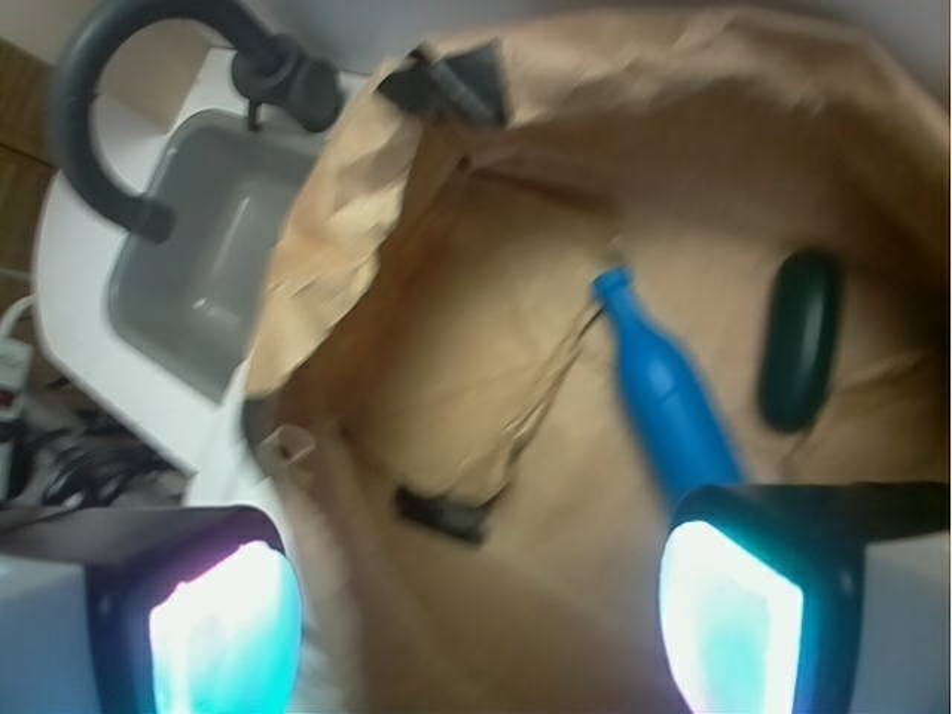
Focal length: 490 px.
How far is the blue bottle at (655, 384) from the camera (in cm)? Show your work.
Actual size ≈ 2.9 cm
Endpoints: (622, 399), (693, 368)
Apparent size = √((693 − 622)² + (399 − 368)²) = 77 px
Distance from the camera = focal length × actual size ÷ apparent size = 490 × 2.9 ÷ 77 = 18.5 cm
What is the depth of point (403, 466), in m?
0.239
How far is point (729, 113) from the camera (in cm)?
15.4
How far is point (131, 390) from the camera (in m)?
0.342
